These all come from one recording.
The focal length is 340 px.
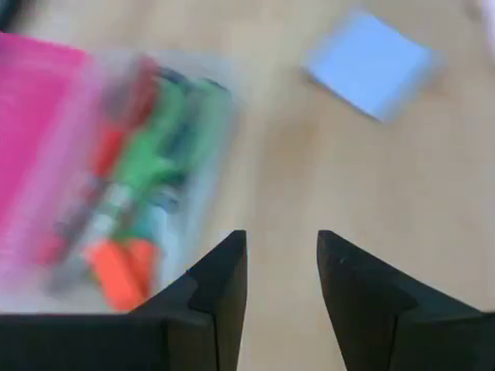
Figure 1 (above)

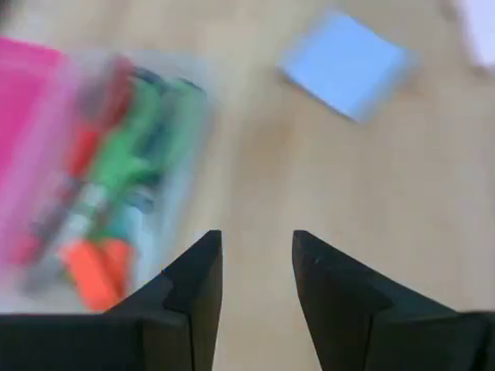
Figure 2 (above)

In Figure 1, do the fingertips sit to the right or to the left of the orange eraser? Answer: right
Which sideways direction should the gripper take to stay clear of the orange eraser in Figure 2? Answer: right
